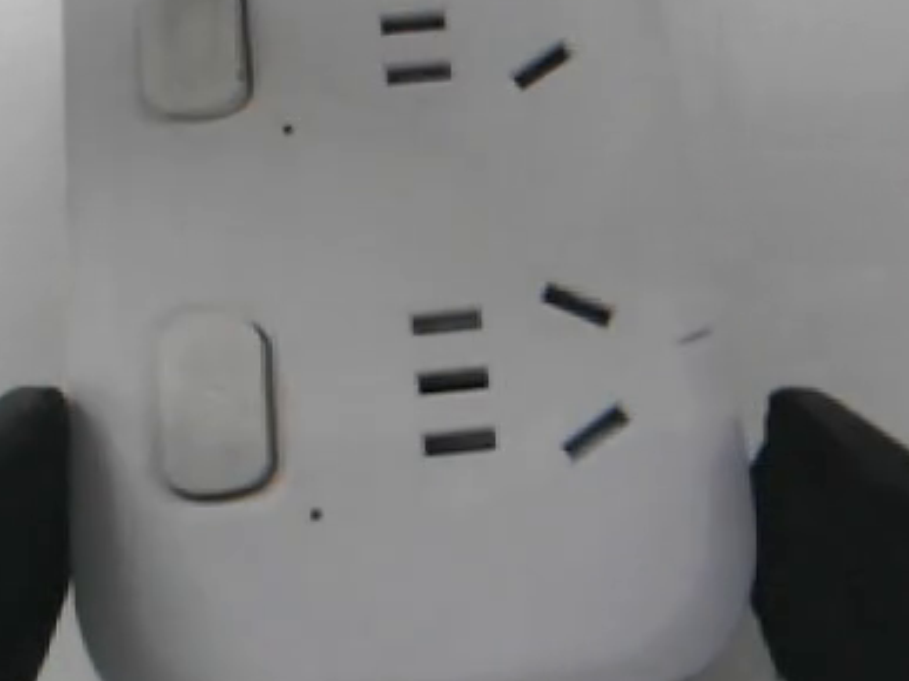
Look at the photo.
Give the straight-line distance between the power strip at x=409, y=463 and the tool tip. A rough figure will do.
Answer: 0.01 meters
